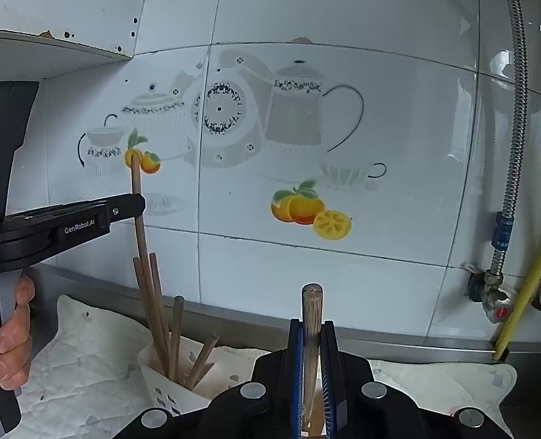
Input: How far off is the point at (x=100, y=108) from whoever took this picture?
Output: Roughly 41.6 cm
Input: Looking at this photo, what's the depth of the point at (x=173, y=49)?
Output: Roughly 37.1 cm
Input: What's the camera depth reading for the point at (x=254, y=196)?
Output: Roughly 39.3 cm
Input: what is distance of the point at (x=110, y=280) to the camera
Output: Roughly 48.9 cm
